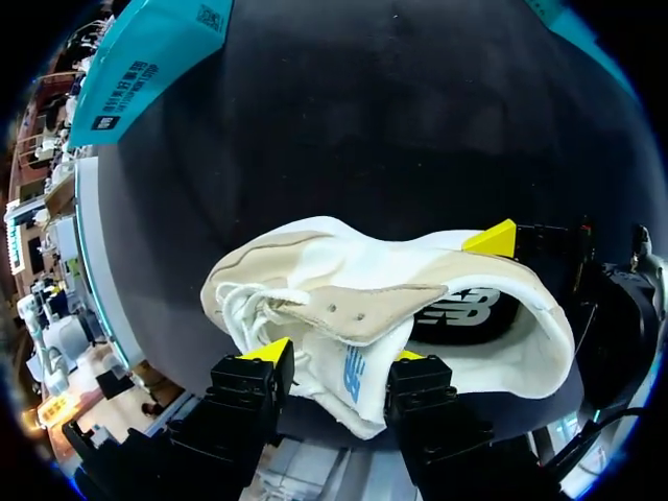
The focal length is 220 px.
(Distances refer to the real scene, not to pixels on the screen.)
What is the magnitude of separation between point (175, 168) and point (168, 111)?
4.00 inches

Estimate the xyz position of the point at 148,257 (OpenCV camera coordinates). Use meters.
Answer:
(-0.324, 0.003, 0.291)

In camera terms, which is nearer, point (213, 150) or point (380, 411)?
point (380, 411)

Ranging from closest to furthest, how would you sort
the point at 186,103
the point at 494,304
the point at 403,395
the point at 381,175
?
the point at 403,395
the point at 494,304
the point at 381,175
the point at 186,103

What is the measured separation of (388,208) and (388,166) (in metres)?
0.03

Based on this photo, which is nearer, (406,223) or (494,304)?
(494,304)

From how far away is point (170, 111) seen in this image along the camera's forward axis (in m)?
0.20

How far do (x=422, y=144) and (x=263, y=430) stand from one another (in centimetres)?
19.8

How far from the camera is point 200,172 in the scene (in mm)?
209

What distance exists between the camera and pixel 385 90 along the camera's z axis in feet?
0.46

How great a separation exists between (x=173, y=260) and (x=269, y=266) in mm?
223

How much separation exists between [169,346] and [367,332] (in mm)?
501

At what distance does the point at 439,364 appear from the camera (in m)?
0.08

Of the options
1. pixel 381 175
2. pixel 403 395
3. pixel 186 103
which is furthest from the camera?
pixel 186 103

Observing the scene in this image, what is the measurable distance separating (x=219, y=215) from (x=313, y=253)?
142 millimetres

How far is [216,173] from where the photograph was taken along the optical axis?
203 millimetres

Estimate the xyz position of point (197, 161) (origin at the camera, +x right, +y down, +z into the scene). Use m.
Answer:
(-0.157, -0.110, 0.206)

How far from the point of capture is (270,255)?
14.8 centimetres

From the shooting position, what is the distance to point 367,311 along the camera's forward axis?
83mm

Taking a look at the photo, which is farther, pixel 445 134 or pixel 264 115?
pixel 264 115

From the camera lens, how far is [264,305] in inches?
4.44

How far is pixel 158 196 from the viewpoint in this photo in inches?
9.58

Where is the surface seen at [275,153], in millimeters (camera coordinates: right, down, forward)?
(-52, -92, 181)
